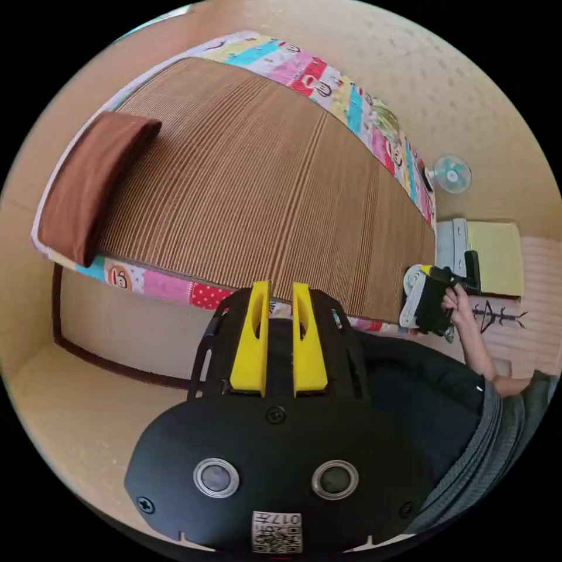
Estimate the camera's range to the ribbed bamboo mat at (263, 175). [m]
around 0.435 meters
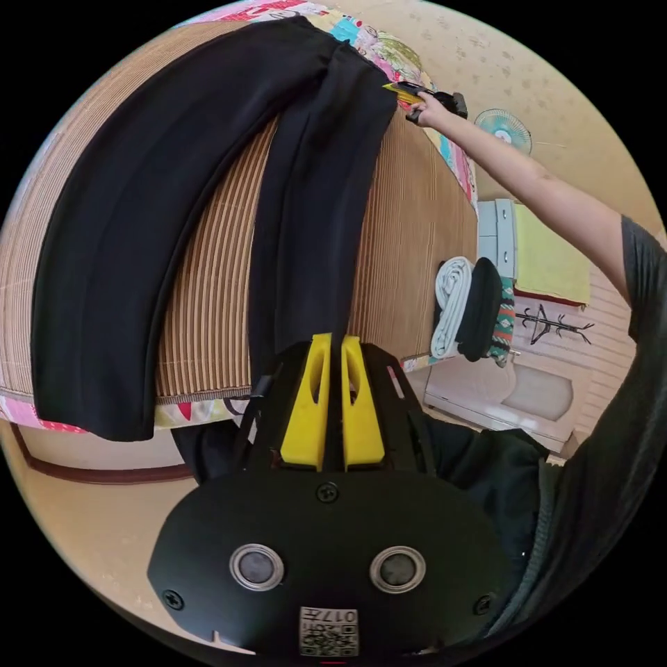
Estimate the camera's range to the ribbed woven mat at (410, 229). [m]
around 0.435 meters
